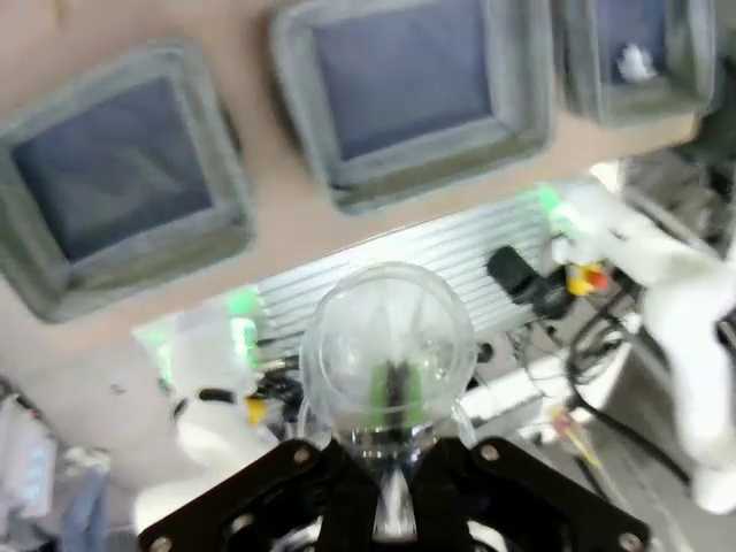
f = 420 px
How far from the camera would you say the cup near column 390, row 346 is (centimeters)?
11.5 centimeters

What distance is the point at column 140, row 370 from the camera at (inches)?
67.7 inches

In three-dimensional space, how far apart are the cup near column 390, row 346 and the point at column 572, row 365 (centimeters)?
105.2 centimeters

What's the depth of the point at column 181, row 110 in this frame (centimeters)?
36.5 centimeters

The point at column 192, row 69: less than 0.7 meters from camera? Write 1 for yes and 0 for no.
1

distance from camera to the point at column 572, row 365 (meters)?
1.007 meters

